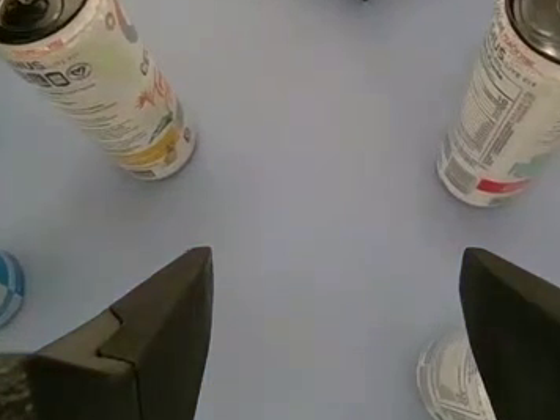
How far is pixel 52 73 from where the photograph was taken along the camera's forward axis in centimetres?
22.1

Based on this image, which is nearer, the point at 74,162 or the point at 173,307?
the point at 173,307

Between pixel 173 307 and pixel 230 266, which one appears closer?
pixel 173 307

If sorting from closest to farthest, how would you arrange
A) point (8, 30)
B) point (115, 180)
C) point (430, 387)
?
point (8, 30) < point (430, 387) < point (115, 180)

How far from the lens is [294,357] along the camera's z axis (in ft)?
0.986

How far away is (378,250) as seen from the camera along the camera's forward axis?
314 mm

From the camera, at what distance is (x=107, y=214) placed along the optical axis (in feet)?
1.117

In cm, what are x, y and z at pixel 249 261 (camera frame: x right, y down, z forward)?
(-1.9, 3.2, 32.0)

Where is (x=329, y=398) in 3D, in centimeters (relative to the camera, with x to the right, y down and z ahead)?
(2.8, 10.5, 29.2)

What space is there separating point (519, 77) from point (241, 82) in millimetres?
212

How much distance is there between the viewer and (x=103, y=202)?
1.127ft

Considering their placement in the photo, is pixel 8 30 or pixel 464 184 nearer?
pixel 8 30

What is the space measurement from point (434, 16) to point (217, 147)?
0.181 m

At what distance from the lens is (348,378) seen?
29.4 cm

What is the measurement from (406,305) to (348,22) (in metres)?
0.203

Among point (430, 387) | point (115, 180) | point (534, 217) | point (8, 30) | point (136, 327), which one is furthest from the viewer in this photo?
point (115, 180)

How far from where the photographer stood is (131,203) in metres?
0.341

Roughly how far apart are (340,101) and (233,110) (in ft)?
0.242

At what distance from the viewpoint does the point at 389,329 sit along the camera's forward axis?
0.299m

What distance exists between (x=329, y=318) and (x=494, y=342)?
0.718 ft

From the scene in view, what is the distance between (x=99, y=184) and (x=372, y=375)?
0.212 meters

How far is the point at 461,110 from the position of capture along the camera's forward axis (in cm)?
24.9

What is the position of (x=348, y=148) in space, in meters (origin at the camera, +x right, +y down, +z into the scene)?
(0.045, -0.041, 0.335)
